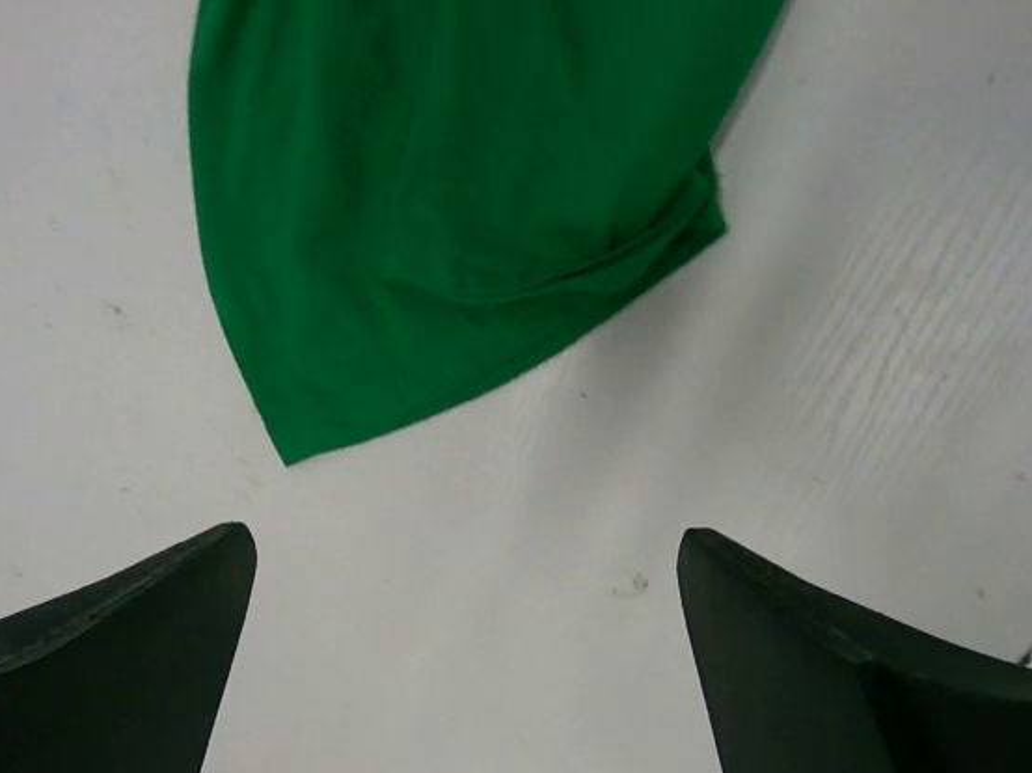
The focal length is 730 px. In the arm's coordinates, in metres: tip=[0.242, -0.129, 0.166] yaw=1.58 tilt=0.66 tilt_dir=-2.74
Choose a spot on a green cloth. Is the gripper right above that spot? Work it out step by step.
Green cloth: pixel (444, 183)
Spot straight below the gripper: (590, 399)
Gap right in the picture ~ -0.055 m
Gap up in the picture ~ 0.081 m
Picture right, in the arm's axes = (cos(yaw), sin(yaw)) = (cos(1.58), sin(1.58)) = (-0.009, 1.000)
Picture up, in the arm's axes = (-sin(yaw), cos(yaw)) = (-1.000, -0.009)
Move = gap right * picture right + gap up * picture up = -0.055 * (-0.009, 1.000) + 0.081 * (-1.000, -0.009) = (-0.081, -0.056) m
New position = tip + move = (0.242, -0.129) + (-0.081, -0.056) = (0.161, -0.185) m
Length of the move = sqrt((-0.081)**2 + (-0.056)**2) = 0.098 m
Lined up (within 0.02 m)? 0.098 >= 0.02, so no
